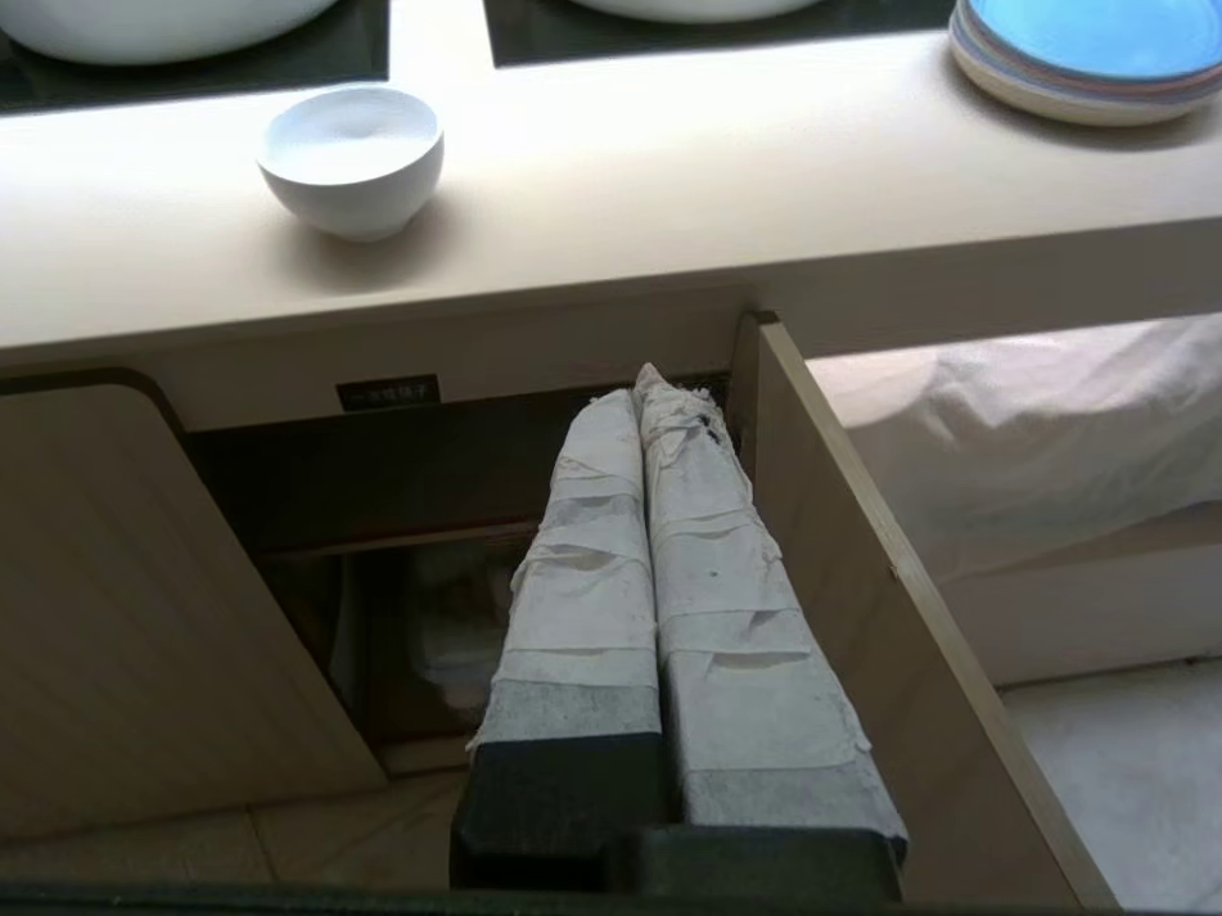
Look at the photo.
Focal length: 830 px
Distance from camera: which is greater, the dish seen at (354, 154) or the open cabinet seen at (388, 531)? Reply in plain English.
Given the dish seen at (354, 154) and the open cabinet seen at (388, 531), the farther one from the lens is the open cabinet.
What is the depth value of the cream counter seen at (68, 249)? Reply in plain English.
The z-distance from the camera to the cream counter seen at (68, 249) is 53.6 centimeters.
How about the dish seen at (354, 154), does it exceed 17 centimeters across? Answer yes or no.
No
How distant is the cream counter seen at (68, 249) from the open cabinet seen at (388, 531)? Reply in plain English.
The distance from the open cabinet seen at (388, 531) to the cream counter seen at (68, 249) is 45.5 centimeters.
